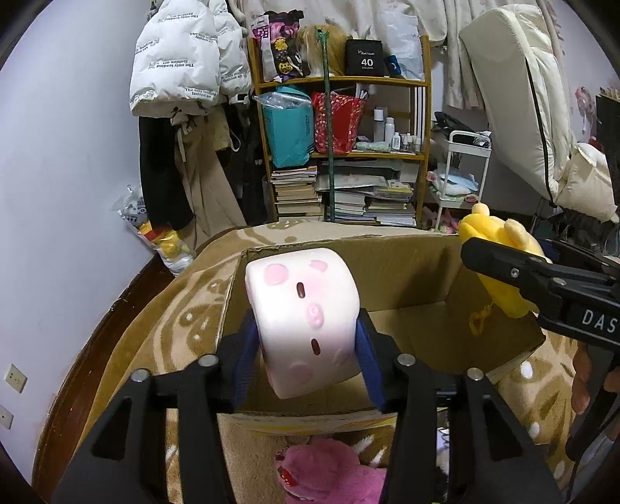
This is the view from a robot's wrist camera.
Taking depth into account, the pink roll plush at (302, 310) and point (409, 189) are 105.5 centimeters apart.
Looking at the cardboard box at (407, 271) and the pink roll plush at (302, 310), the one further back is the cardboard box.
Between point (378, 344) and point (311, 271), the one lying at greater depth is point (311, 271).
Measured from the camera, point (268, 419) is 11.1 centimeters away.
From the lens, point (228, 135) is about 88.2 centimeters away.
